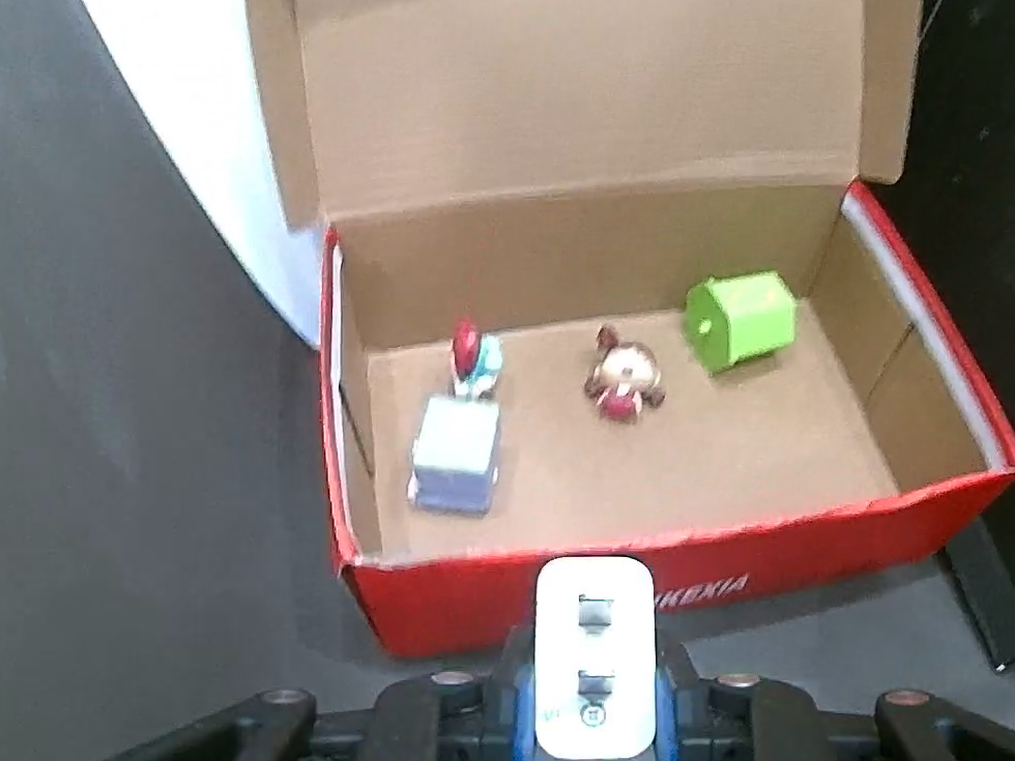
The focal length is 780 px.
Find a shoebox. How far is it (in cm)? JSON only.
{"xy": [809, 537], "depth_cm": 30.5}
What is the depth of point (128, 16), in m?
0.265
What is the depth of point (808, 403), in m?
0.449
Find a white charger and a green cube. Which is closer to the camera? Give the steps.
White charger: pixel (593, 661), depth ≈ 12.4 cm
Green cube: pixel (742, 321), depth ≈ 44.9 cm
Comparison: 12.4 < 44.9
Closer: white charger
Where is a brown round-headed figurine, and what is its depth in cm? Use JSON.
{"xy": [624, 383], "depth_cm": 45.2}
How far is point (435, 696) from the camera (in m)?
0.097
